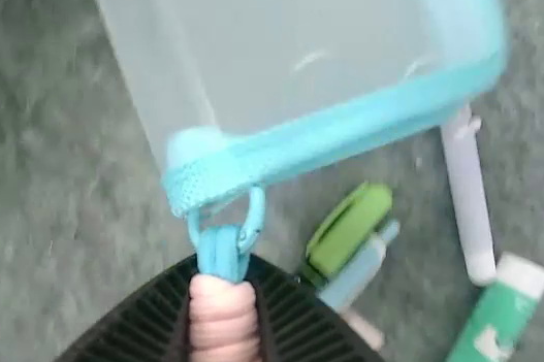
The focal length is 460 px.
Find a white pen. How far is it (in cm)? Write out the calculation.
Position in the image: (466, 202)
Edges: (453, 198), (484, 194)
Span in the image = √((484 - 453)² + (198 - 194)²) = 31 px
Physical span ≈ 1.2 cm
Distance from the camera = focal length × physical span / span in the image = 460 × 1.2 / 31 = 17.8 cm
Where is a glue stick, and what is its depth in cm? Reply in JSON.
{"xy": [486, 341], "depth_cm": 19.0}
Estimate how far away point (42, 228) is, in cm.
18.1
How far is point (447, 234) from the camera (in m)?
0.201
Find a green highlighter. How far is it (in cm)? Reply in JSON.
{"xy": [347, 223], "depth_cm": 18.6}
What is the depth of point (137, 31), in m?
0.165
